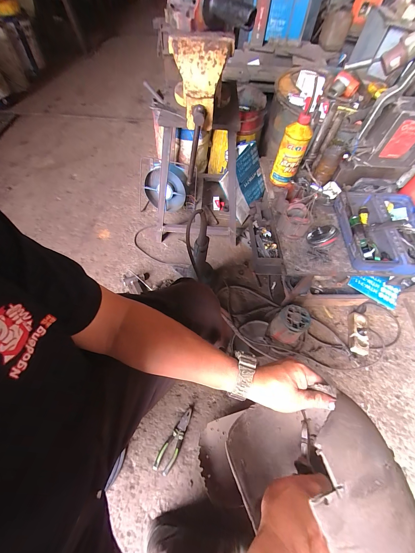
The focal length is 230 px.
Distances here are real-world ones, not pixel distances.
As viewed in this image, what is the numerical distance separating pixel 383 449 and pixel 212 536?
0.544m

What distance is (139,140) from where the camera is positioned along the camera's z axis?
1.481 meters

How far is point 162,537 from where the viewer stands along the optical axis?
0.526m

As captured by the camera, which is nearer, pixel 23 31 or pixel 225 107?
pixel 225 107

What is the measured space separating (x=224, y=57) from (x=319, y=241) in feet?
1.640

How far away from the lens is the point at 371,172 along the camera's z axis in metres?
0.816

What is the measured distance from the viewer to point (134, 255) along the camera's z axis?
101.6 cm

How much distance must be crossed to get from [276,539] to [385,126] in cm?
103.9

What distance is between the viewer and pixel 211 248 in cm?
107.2

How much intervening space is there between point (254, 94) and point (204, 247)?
3.328 feet

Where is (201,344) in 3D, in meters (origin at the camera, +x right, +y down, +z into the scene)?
(-0.009, 0.109, 0.363)

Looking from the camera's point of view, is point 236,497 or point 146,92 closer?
point 236,497

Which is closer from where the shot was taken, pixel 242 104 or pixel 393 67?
pixel 393 67

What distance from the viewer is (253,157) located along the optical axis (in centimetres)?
105.6

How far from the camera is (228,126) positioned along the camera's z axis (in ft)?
2.204

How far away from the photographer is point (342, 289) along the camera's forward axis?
893 millimetres

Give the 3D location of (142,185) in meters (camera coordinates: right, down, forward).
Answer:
(-0.363, -0.513, 1.269)

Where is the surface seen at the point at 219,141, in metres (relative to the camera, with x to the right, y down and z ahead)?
(0.060, -0.658, 1.101)

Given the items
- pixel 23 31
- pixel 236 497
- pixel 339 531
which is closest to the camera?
pixel 339 531

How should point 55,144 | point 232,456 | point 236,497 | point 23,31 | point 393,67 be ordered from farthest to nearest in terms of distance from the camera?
point 23,31 → point 55,144 → point 393,67 → point 236,497 → point 232,456

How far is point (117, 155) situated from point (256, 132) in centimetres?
82.6

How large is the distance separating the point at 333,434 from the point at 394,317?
949mm

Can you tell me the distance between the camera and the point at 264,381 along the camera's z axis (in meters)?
0.343
